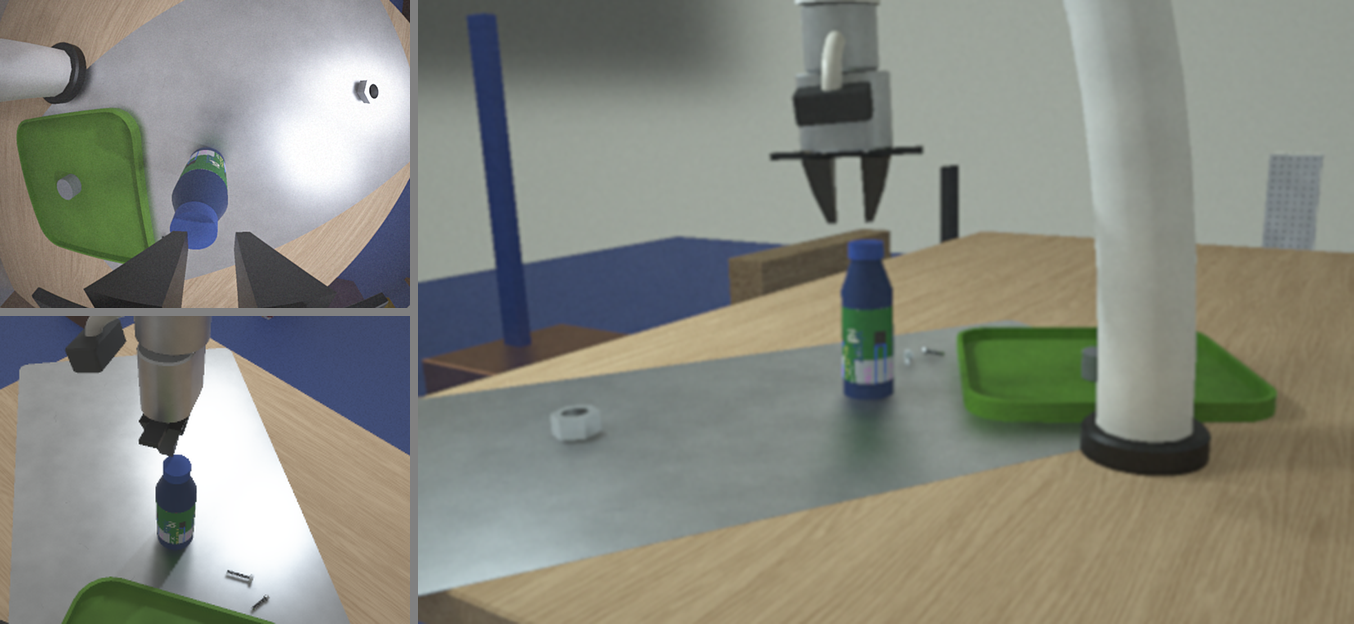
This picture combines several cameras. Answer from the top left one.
- How far would I have to move to get from the tray at x=100, y=175 to the nut at x=374, y=91 in a straight line?
- about 40.4 cm
- Let me check the distance from the cylinder at x=68, y=186 to the bottle at x=201, y=197.
- about 22.3 cm
- In this picture, how far from the camera is the cylinder at x=68, y=186?
- about 24.0 cm
